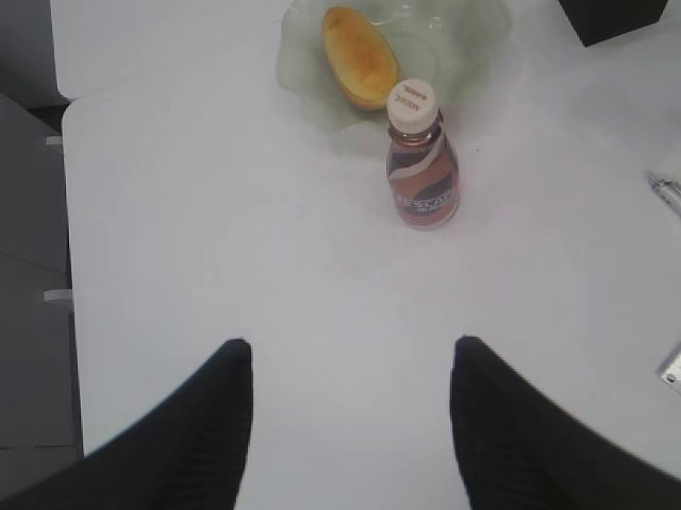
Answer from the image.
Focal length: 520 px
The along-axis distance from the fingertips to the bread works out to 40.0cm.
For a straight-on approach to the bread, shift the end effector 1.5cm to the right and 5.1cm up.
